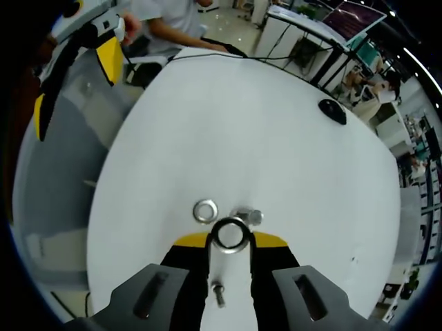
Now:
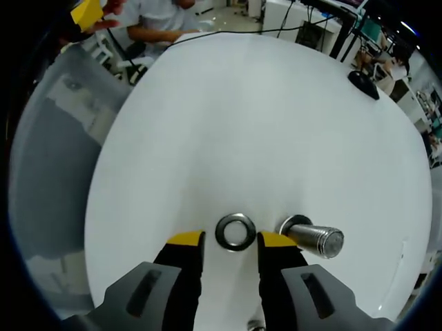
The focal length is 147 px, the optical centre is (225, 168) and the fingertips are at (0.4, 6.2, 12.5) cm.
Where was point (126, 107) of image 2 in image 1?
[133, 116]
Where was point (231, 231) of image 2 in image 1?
[202, 211]
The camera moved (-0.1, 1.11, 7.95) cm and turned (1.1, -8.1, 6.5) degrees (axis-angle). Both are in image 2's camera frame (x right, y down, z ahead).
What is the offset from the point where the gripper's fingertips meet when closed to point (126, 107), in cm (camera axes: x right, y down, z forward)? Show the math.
Match in image 1: (133, 116)
Lens distortion: too large to triangulate
Estimated depth ≈ 17.1 cm
Right of the camera ≈ -15.2 cm
Down from the camera ≈ -9.4 cm
Offset = (right, down, depth) - fingertips = (-15.2, -9.4, 17.1) - (0.4, 6.2, 12.5) = (-15.6, -15.6, 4.6) cm
Between the fingers? no
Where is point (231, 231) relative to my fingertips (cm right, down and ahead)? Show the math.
Match in image 1: (202, 211)
Lens distortion: too large to triangulate
Estimated depth ≈ 12.0 cm
Right of the camera ≈ 0.5 cm
Down from the camera ≈ 5.6 cm
Offset = (right, down, depth) - fingertips = (0.5, 5.6, 12.0) - (0.4, 6.2, 12.5) = (0.1, -0.6, -0.5) cm
Between the fingers? yes
